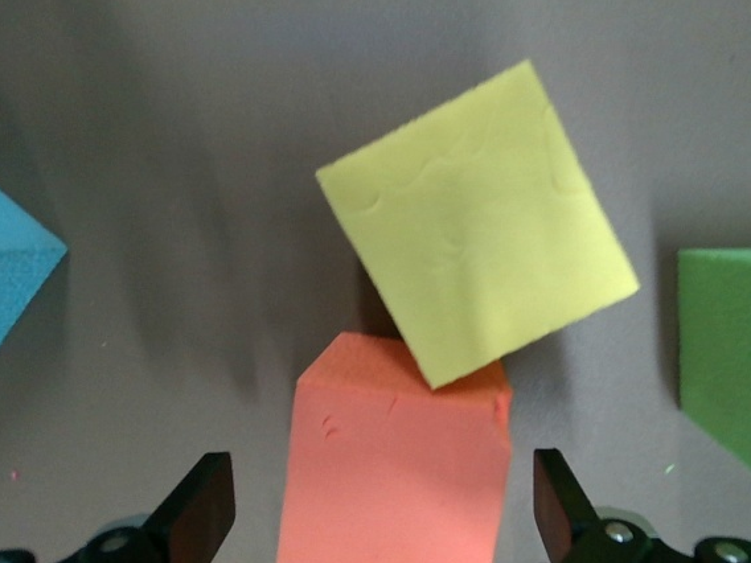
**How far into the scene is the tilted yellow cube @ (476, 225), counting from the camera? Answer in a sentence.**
The tilted yellow cube @ (476, 225) lies at roughly 12.5 centimetres from the camera.

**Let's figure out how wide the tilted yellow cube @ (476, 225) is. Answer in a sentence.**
Side to side, the width of the tilted yellow cube @ (476, 225) is about 5.7 centimetres.

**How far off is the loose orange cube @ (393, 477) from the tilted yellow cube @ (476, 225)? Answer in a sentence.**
The Euclidean distance from the tilted yellow cube @ (476, 225) to the loose orange cube @ (393, 477) measures 6.7 centimetres.

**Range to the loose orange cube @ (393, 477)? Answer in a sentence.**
The scene depth at the loose orange cube @ (393, 477) is 13.0 centimetres.

